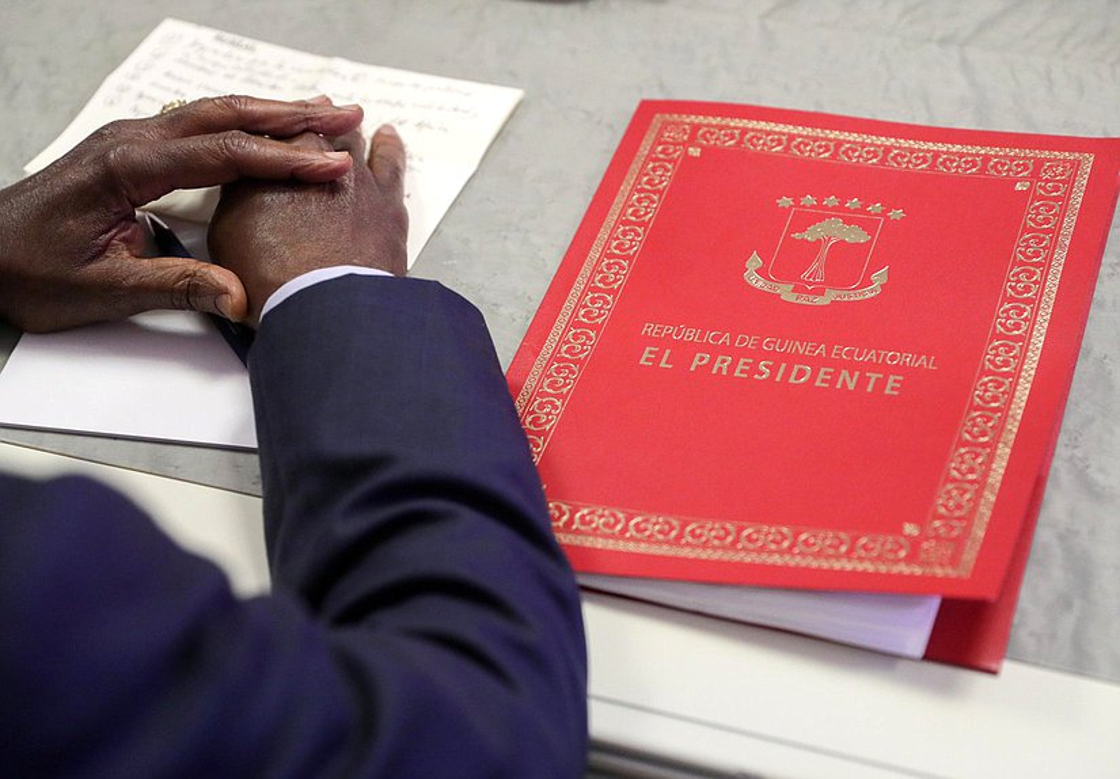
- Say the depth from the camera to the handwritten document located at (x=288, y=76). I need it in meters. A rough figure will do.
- 1.16 meters
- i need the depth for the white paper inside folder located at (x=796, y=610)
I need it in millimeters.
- 822 millimeters
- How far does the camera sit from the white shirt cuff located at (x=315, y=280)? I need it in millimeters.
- 921 millimeters
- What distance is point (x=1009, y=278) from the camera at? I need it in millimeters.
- 934 millimeters
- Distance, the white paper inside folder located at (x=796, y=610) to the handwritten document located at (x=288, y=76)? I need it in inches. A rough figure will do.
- 20 inches
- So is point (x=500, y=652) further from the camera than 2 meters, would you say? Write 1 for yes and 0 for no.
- 0
